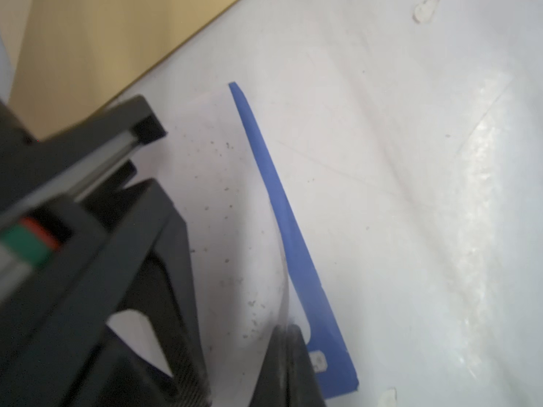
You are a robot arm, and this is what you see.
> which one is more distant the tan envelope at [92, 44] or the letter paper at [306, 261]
The tan envelope
